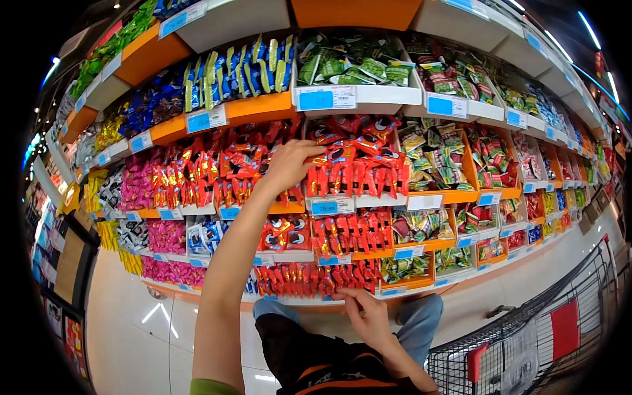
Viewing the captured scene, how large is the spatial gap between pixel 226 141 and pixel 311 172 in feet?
0.831

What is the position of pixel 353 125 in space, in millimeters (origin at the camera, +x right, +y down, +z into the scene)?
(54, -169, 463)

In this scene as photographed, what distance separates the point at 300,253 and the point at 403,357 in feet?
1.189

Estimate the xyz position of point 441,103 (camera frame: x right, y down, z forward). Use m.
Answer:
(0.192, -0.162, 0.287)

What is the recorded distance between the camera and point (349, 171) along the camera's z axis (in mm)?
390

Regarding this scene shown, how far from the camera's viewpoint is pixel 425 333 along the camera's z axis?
1.604ft

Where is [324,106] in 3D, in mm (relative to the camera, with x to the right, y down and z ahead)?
(-11, -141, 295)

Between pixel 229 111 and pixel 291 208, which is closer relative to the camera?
pixel 229 111

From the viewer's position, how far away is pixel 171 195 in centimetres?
38.4

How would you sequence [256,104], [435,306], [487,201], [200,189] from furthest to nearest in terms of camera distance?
[435,306] > [487,201] > [200,189] > [256,104]

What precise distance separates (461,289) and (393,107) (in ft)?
3.584

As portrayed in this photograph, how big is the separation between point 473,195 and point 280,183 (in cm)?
45.0

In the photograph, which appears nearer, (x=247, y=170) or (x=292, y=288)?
(x=247, y=170)

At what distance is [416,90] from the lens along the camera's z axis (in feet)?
0.926

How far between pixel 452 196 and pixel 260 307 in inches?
27.00

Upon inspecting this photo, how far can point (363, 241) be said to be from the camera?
51.2 centimetres

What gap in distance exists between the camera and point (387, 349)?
26.1 centimetres

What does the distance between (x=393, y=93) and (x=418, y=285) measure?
67.7 centimetres

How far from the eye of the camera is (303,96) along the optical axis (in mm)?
287

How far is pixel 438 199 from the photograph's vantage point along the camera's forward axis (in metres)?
0.421

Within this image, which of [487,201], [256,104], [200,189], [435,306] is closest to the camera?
[256,104]

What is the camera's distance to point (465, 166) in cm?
46.2

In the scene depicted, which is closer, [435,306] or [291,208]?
[291,208]
